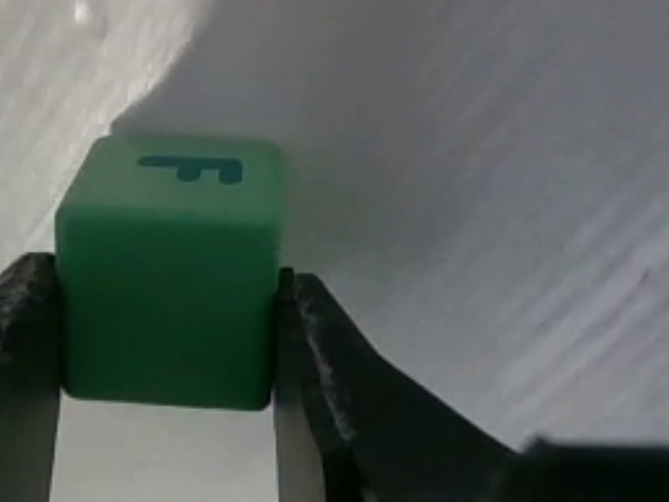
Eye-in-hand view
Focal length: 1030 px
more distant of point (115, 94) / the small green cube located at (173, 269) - point (115, 94)
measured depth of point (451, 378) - 17.2 cm
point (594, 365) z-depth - 16.8 cm
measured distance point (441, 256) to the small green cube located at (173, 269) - 4.8 cm
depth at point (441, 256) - 16.3 cm
